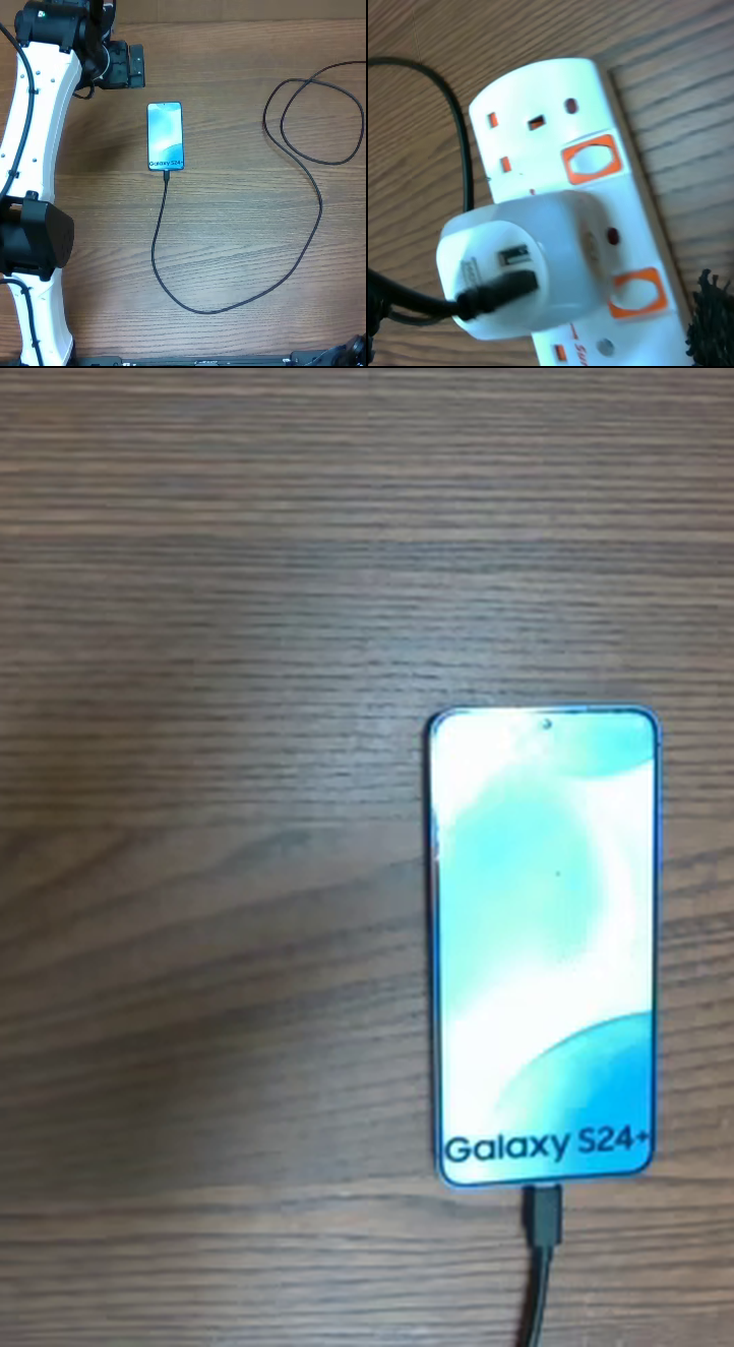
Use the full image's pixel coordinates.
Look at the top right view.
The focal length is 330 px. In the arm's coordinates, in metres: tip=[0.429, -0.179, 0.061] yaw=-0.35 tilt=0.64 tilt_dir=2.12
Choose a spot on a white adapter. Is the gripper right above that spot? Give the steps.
White adapter: at (521, 265)
Spot straight below the gripper: (554, 291)
Error right in the picture ≈ -0.013 m
Error up in the picture ≈ 0.006 m
Picture right, in the arm's axes = (cos(yaw), sin(yaw)) = (cos(-0.35), sin(-0.35)) = (0.939, -0.343)
Picture up, in the arm's axes = (-sin(yaw), cos(yaw)) = (0.343, 0.939)
Move = error right × picture right + error up × picture up = -0.013 × (0.939, -0.343) + 0.006 × (0.343, 0.939) = (-0.010, 0.010) m
Goal = tip + move = (0.429, -0.179) + (-0.010, 0.010) = (0.419, -0.169) m
Length of the move = √((-0.010)² + 0.010²) = 0.014 m
Lined up (within 0.02 m)? 0.014 < 0.02, so yes
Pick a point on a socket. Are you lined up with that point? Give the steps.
Socket: at (562, 132)
Spot straight below the gripper: (554, 291)
Error right in the picture ≈ -0.015 m (measured in the arm's xy plane; from this camera angle, the point appears right of the landing spot)
Error up in the picture ≈ 0.052 m
Picture right, in the arm's axes = (cos(yaw), sin(yaw)) = (cos(-0.35), sin(-0.35)) = (0.939, -0.343)
Picture up, in the arm's axes = (-sin(yaw), cos(yaw)) = (0.343, 0.939)
Move = error right × picture right + error up × picture up = -0.015 × (0.939, -0.343) + 0.052 × (0.343, 0.939) = (0.004, 0.054) m
Goal = tip + move = (0.429, -0.179) + (0.004, 0.054) = (0.433, -0.125) m
Length of the move = √(0.004² + 0.054²) = 0.054 m
Lined up (within 0.02 m)? 0.054 ≥ 0.02, so no
